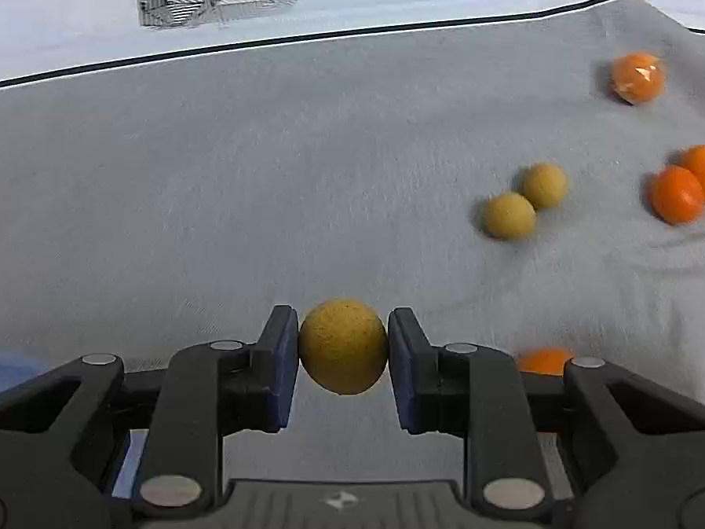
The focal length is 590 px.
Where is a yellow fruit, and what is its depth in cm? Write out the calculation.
Pixel: (343, 343)
Edge pixels: (343, 299), (343, 394)
Span in pixels = 394 − 299 = 95 px
Physical span ≈ 2.2 cm
Depth = focal length × physical span / span in pixels = 590 × 2.2 / 95 = 13.7 cm
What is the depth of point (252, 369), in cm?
10.3
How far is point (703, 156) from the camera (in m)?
0.339
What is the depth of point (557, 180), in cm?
32.0
